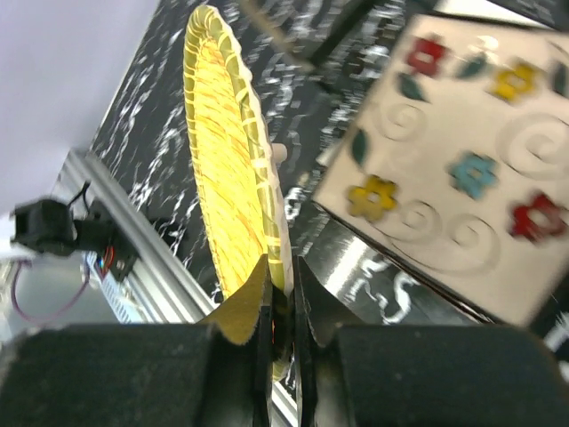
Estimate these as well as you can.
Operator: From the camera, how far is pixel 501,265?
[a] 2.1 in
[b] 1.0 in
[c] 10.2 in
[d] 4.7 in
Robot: [c] 10.2 in
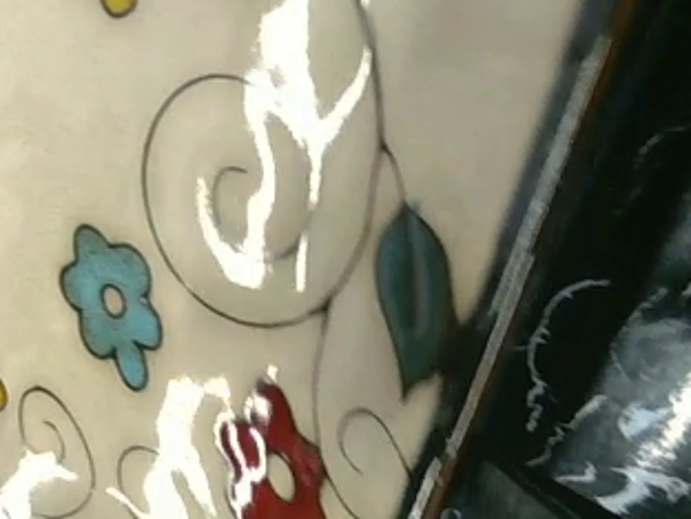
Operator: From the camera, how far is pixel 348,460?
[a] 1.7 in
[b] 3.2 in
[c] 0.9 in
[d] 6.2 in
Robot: [d] 6.2 in
